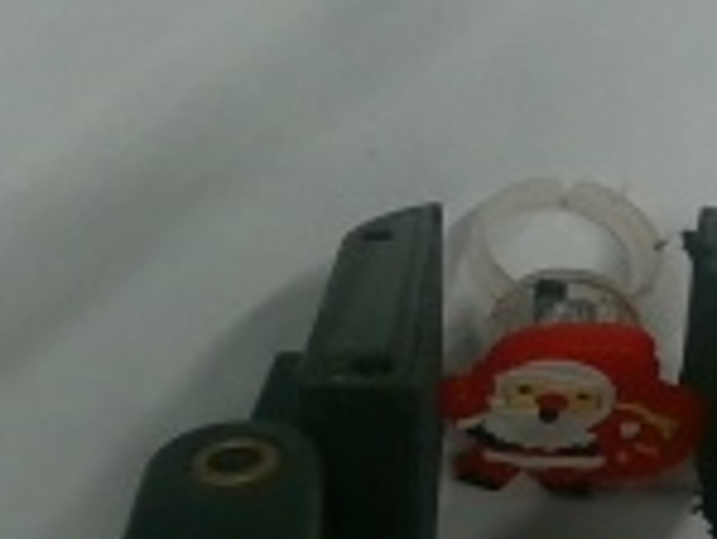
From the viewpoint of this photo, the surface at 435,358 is 85 millimeters away.
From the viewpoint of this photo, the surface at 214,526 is 64 millimeters away.
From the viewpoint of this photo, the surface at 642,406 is 82 millimeters away.
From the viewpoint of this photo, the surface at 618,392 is 81 millimeters away.
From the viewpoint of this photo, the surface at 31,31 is 129 millimeters away.
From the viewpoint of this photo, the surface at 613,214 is 117 millimeters away.
